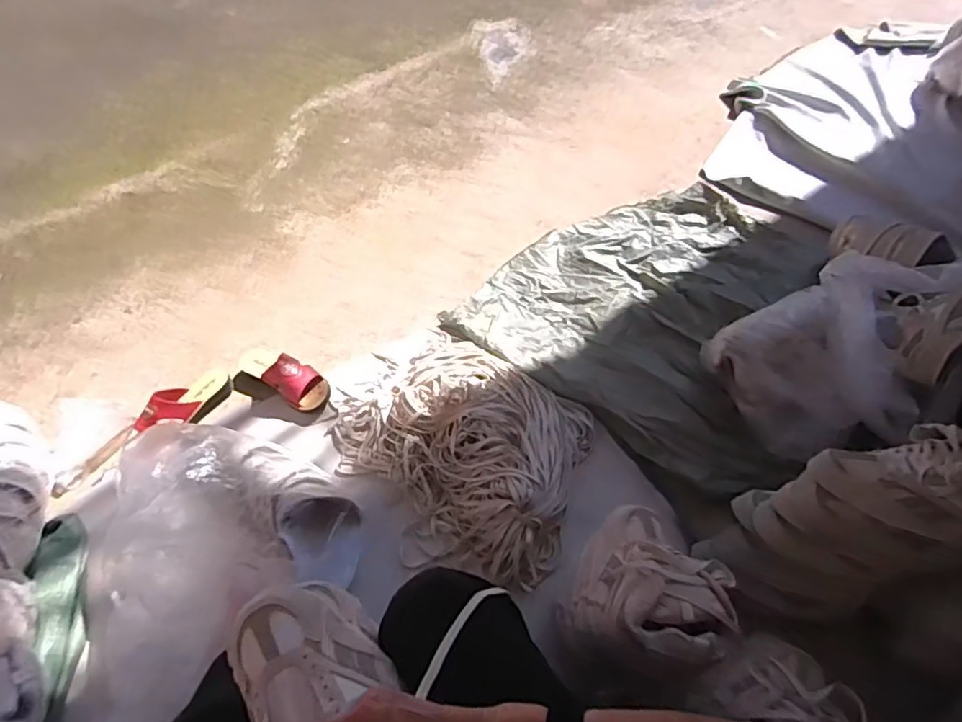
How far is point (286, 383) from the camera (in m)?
1.113
